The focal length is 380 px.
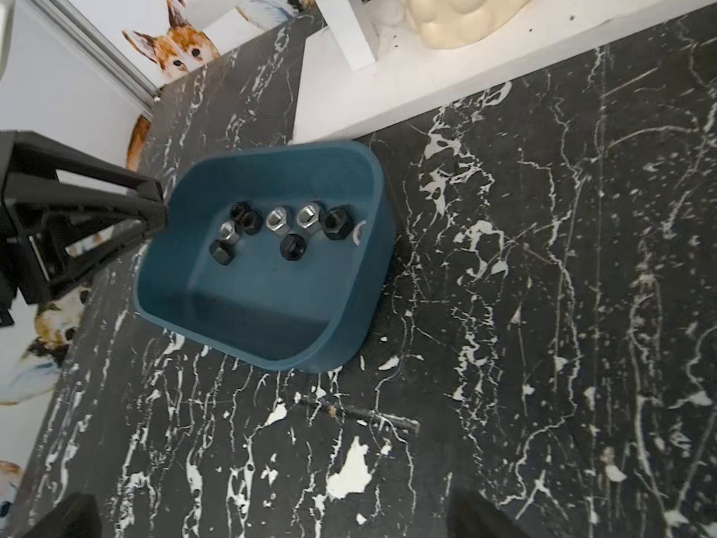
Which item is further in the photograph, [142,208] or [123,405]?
[123,405]

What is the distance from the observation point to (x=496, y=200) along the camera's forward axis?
0.297m

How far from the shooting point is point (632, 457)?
0.699ft

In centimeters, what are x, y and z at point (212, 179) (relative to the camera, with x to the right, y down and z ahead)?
(-16.1, -9.0, 39.7)

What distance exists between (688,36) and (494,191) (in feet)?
0.427

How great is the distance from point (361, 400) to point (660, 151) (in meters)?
0.225

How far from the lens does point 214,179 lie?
398mm

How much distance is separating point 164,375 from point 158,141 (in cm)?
39.5

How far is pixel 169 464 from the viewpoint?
322 mm

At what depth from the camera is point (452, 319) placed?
27.4 cm

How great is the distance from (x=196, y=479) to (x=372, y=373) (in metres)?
0.183

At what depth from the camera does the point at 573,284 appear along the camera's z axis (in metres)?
0.255

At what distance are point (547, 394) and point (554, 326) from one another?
3.7 centimetres

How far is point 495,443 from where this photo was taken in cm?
23.6

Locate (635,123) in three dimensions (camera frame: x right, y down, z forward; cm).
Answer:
(16.2, -8.0, 28.1)

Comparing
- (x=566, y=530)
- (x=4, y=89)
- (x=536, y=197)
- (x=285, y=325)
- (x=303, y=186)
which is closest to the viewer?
(x=566, y=530)

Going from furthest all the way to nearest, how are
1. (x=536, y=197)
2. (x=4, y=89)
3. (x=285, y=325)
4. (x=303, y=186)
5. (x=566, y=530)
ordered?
(x=4, y=89)
(x=303, y=186)
(x=285, y=325)
(x=536, y=197)
(x=566, y=530)

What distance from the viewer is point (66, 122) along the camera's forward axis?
55.7 centimetres

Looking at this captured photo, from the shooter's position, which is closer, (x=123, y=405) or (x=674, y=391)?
(x=674, y=391)

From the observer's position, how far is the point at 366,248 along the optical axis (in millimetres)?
246

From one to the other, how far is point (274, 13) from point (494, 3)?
0.354 meters

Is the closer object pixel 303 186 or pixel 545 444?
pixel 545 444

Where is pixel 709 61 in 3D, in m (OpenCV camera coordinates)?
(0.195, -0.110, 0.279)
